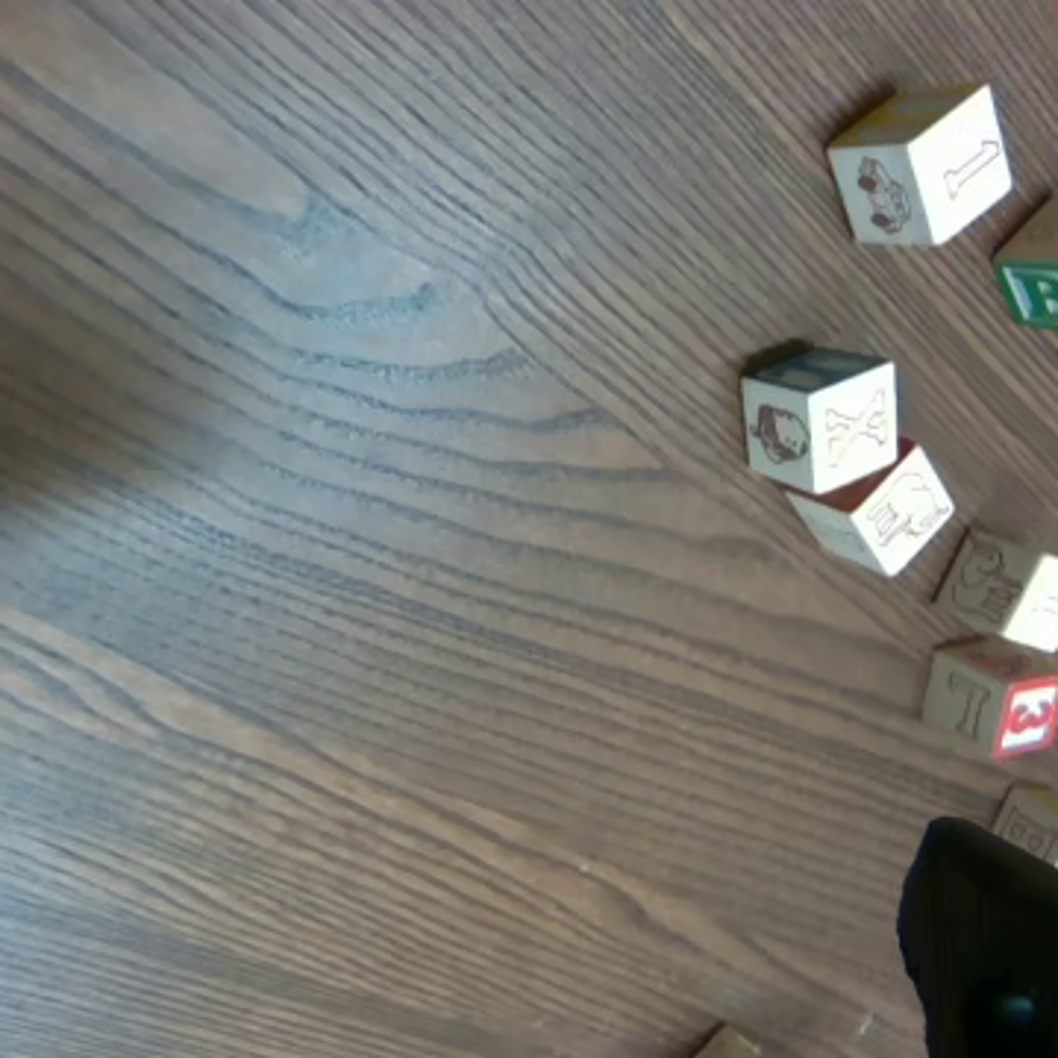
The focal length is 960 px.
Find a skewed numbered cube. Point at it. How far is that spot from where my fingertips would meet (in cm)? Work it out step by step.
Where the fingertips would meet: at (384, 869), depth ≈ 9.5 cm
Skewed numbered cube: at (915, 160), depth ≈ 24.4 cm
Ahead = object depth − fingertip depth = 24.4 − 9.5 = 14.9 cm
Right of the fingertips ≈ 13.5 cm
Down from the fingertips ≈ -13.0 cm
Distance = √(ahead² + right² + down²) = √(14.9² + 13.5² + (-13.0)²) = 23.9 cm
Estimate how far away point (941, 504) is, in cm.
28.5
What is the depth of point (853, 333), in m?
0.29
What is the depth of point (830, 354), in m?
0.28
